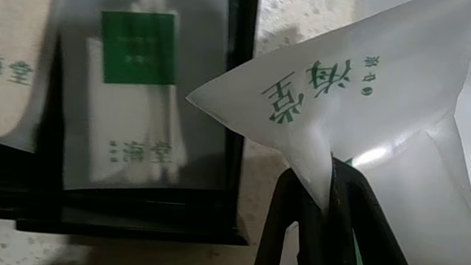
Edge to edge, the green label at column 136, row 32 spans 2.9 centimeters.
